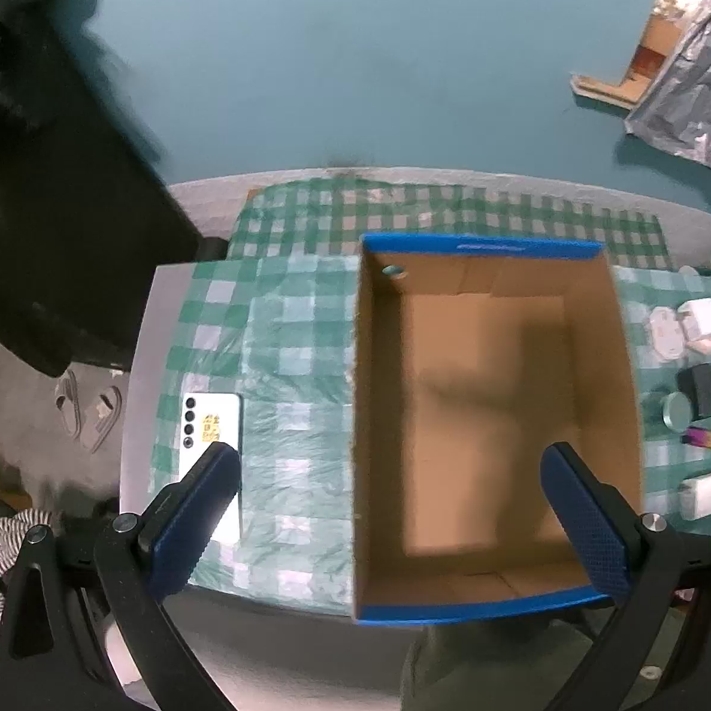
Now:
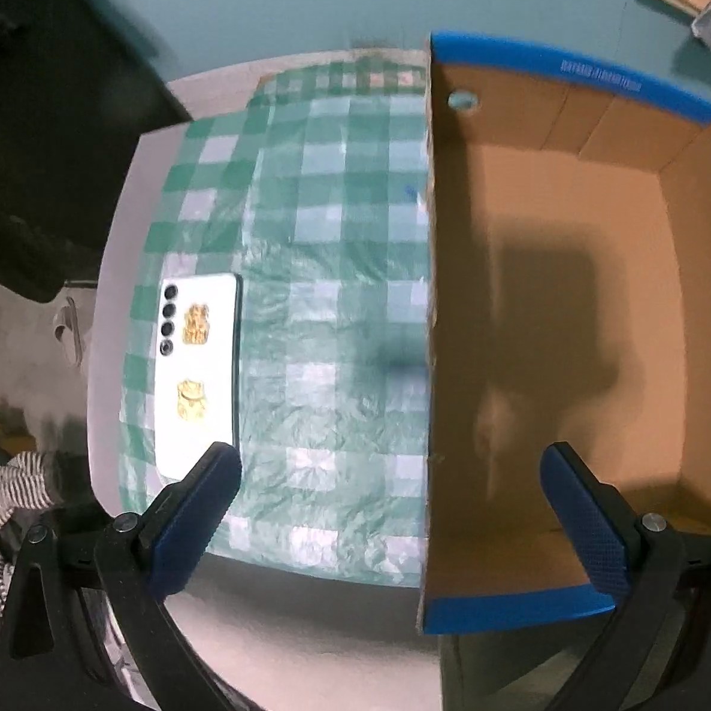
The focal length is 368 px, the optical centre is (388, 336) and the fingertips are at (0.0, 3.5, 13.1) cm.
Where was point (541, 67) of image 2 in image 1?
[443, 249]
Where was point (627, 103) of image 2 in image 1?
[516, 259]
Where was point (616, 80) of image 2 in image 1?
[503, 248]
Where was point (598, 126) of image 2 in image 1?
[498, 276]
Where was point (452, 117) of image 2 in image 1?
[387, 281]
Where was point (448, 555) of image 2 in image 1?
[378, 584]
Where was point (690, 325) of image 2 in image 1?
[581, 419]
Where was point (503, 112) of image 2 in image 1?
[422, 276]
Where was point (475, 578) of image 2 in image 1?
[397, 598]
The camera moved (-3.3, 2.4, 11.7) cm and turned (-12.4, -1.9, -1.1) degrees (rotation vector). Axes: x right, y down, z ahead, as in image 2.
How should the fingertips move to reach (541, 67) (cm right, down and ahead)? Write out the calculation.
Match in image 1: (443, 249)
Lens distortion: too large to triangulate
Estimated depth ≈ 16.2 cm
Right of the camera ≈ 9.2 cm
Down from the camera ≈ -16.1 cm
From the fingertips = (right, down, depth) - fingertips = (9.2, -16.1, 16.2) - (0.0, 3.5, 13.1) = (9.2, -19.6, 3.1) cm
Between the fingers? no
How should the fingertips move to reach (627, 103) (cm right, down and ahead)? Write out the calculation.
Match in image 1: (516, 259)
Lens distortion: too large to triangulate
Estimated depth ≈ 17.0 cm
Right of the camera ≈ 16.1 cm
Down from the camera ≈ -15.7 cm
From the fingertips = (right, down, depth) - fingertips = (16.1, -15.7, 17.0) - (0.0, 3.5, 13.1) = (16.1, -19.2, 3.9) cm
Between the fingers? no
